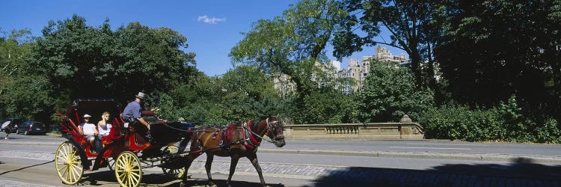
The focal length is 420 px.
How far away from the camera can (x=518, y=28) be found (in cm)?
2845

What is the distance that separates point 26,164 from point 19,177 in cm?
358

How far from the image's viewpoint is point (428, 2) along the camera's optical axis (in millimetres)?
37875

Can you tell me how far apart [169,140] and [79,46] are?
29.1 metres

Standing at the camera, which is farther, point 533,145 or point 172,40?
point 172,40

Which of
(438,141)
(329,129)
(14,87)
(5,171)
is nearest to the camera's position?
(5,171)

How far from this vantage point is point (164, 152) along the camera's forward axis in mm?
10031

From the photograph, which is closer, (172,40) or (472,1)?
(472,1)

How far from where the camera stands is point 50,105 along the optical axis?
168 ft

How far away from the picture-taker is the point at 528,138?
22.8m

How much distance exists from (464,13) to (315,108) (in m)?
13.3

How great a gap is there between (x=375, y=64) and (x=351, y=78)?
36.9ft

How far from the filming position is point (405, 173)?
10.1 m

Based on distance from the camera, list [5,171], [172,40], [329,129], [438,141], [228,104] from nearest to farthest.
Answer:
1. [5,171]
2. [438,141]
3. [329,129]
4. [228,104]
5. [172,40]

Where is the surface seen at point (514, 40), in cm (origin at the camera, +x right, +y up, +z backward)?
(1613, 364, -2928)

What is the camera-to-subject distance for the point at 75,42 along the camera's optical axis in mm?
35125

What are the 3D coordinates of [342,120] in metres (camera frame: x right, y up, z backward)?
(4.89, -2.10, -33.62)

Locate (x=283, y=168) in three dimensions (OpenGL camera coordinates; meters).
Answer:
(0.09, -2.05, -11.57)

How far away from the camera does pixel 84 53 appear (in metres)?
35.2

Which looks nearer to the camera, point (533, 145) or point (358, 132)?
point (533, 145)

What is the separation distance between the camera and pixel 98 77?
35.2 meters

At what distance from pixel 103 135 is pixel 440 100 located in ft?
109

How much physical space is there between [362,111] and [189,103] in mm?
34685
